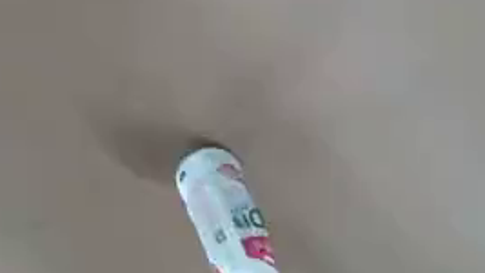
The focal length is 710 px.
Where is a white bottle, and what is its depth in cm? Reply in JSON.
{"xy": [227, 217], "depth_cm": 63.2}
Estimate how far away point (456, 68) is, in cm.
74.7
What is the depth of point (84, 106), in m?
0.67
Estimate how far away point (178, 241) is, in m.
0.79
